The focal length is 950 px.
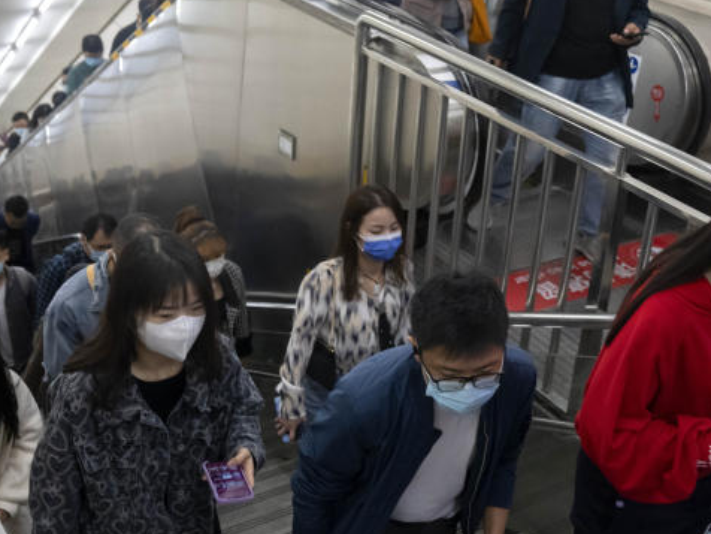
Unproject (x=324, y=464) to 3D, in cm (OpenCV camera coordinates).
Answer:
(-7, 48, 235)

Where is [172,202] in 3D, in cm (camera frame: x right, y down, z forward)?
(-118, -42, 633)

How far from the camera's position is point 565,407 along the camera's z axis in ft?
11.1

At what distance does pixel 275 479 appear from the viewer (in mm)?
4340

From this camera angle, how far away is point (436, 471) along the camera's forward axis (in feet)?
8.01

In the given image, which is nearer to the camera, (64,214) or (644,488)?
(644,488)

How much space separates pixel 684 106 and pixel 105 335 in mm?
4290

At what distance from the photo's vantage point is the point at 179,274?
2.35 meters

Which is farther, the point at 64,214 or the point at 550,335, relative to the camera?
the point at 64,214

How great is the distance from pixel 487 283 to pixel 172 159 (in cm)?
434

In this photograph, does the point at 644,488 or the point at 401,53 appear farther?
the point at 401,53

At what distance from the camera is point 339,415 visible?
7.59 feet

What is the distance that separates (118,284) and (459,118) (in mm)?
1985

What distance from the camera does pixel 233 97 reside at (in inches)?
213

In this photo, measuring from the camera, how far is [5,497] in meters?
2.72

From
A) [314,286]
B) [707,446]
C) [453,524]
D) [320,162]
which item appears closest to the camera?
[707,446]

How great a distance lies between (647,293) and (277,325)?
352 cm

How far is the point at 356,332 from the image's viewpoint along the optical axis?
321 cm

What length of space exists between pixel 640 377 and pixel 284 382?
1.52 metres

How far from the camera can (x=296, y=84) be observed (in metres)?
4.79

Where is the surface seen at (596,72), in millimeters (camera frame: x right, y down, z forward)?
(1172, -944, 4523)

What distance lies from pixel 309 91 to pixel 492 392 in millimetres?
2750

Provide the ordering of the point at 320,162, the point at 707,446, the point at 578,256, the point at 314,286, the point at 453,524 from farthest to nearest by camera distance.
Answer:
the point at 320,162
the point at 578,256
the point at 314,286
the point at 453,524
the point at 707,446
